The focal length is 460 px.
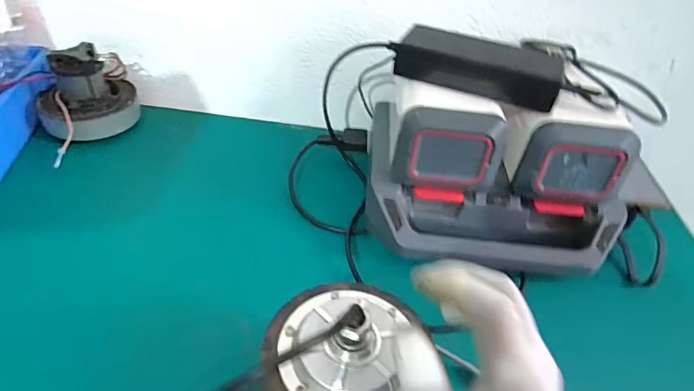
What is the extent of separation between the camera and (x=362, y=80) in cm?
61.7

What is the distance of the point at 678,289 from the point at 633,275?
5.0 centimetres

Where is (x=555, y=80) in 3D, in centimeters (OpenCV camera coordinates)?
(20.3, -11.1, 44.5)

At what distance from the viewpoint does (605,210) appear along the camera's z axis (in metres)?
0.503

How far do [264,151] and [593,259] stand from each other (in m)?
0.454

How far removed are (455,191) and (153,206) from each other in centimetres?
38.8

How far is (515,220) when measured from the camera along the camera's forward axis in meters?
0.526

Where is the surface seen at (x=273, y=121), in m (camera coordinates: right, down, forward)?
(-0.112, -0.114, 0.701)

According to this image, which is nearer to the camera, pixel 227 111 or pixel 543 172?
pixel 543 172

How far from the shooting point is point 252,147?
0.689m

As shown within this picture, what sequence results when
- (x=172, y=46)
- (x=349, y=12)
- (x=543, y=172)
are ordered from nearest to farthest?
1. (x=543, y=172)
2. (x=349, y=12)
3. (x=172, y=46)

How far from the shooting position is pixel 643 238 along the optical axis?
0.536m

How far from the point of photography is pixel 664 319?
49.6 cm

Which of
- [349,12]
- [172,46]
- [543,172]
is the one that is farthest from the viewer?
[172,46]

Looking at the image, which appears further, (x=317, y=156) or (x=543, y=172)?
(x=317, y=156)

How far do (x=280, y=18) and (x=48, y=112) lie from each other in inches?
13.67

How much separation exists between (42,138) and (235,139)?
0.851ft

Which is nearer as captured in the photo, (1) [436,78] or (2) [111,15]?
(1) [436,78]

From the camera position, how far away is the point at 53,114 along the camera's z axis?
62.1cm

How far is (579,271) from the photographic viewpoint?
50.3 centimetres

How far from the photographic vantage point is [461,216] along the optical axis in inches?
20.36

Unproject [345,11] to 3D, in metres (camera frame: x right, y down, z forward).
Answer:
(-0.002, -0.248, 0.616)

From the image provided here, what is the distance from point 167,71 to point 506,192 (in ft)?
1.712
